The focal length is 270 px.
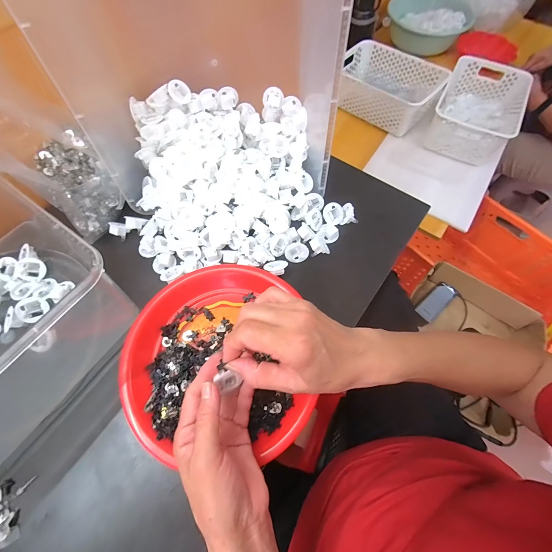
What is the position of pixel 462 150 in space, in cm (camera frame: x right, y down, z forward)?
(54.4, -36.6, 78.4)

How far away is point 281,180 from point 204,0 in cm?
24.2

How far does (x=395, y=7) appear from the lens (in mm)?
1006

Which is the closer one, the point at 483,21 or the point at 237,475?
the point at 237,475

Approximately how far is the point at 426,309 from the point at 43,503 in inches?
31.05

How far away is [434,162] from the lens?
2.640ft

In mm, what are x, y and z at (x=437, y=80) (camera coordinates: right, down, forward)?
(486, -588, 810)

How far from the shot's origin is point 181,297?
360mm

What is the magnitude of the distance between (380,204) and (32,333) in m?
0.455

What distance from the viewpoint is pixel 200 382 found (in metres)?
0.245

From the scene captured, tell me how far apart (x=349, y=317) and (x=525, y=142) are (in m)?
1.041

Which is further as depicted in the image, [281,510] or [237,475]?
[281,510]

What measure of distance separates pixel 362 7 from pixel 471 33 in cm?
52.4

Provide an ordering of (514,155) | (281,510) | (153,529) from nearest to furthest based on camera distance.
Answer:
1. (153,529)
2. (281,510)
3. (514,155)

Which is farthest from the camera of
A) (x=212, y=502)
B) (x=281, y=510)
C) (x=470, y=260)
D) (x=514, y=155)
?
(x=470, y=260)

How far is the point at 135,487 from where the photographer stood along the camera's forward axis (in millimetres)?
288

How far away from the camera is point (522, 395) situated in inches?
10.59

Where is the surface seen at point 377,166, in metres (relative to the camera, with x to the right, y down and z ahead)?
(0.307, -0.329, 0.810)

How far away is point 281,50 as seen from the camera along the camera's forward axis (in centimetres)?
38.3

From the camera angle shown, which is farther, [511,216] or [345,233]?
[511,216]

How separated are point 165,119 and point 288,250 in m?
0.278

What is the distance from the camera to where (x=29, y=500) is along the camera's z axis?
28.7 cm

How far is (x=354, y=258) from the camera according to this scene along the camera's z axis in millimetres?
422
